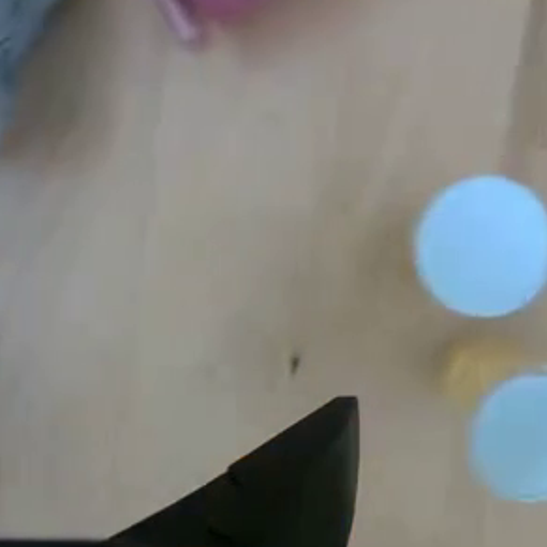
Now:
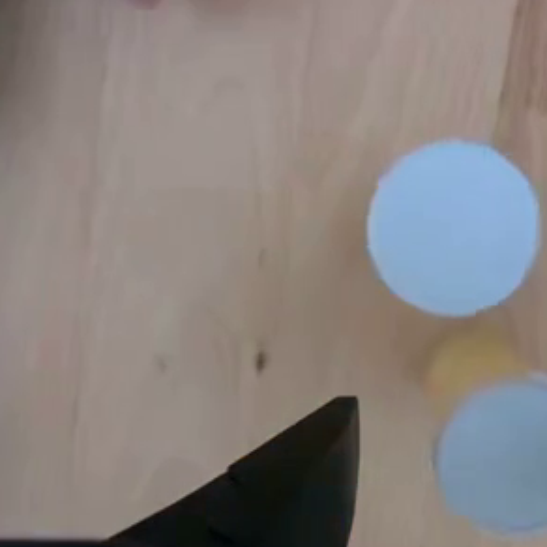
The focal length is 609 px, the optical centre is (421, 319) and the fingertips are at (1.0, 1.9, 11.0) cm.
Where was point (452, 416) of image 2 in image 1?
[477, 410]
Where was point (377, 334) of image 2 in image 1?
[402, 339]
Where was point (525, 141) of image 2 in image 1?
[530, 171]
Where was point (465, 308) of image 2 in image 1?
[495, 309]
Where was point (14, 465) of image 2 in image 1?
[65, 465]
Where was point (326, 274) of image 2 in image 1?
[356, 286]
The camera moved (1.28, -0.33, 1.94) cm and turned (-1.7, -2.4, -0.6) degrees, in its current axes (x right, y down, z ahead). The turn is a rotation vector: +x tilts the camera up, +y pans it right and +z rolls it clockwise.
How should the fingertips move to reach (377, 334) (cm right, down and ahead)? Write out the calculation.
Same point in image 1: (402, 339)
Lens distortion: small
Corrected for the turn = (402, 339) rotated by (1.7, 2.4, 0.6) degrees = (427, 321)
Parallax in x = 427 - 377 = 50 px
Pixels from centre = 427 - 421 = 6 px
Depth = (focal length * move right - pixels from centre * move ahead) / parallax = (609 * 1.28 - 6 * 1.94) / 50 = (779.52 - 11.64) / 50 = 767.88 / 50 = 15.4 cm
Right of the camera = (x - centre x) * depth / focal length = (377 - 421) * 15.4 / 609 = -1.1 cm
Down from the camera = (y - centre y) * depth / focal length = (334 - 319) * 15.4 / 609 = 0.4 cm
From the fingertips = (right, down, depth) - fingertips = (-1.1, 0.4, 15.4) - (1.0, 1.9, 11.0) = (-2.1, -1.5, 4.4) cm
Is that point where the fingertips would close? no
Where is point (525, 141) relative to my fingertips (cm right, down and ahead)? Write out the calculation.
Same point in image 1: (530, 171)
Lens distortion: small
Corrected for the turn = (530, 171) rotated by (1.7, 2.4, 0.6) degrees = (559, 152)
Parallax in x = 559 - 525 = 34 px
Pixels from centre = 559 - 421 = 138 px
Depth = (focal length * move right - pixels from centre * move ahead) / parallax = (609 * 1.28 - 138 * 1.94) / 34 = (779.52 - 267.72) / 34 = 511.8 / 34 = 15.1 cm
Right of the camera = (x - centre x) * depth / focal length = (525 - 421) * 15.1 / 609 = 2.6 cm
Down from the camera = (y - centre y) * depth / focal length = (141 - 319) * 15.1 / 609 = -4.4 cm
From the fingertips = (right, down, depth) - fingertips = (2.6, -4.4, 15.1) - (1.0, 1.9, 11.0) = (1.6, -6.3, 4.1) cm
Is that point where the fingertips would close? no
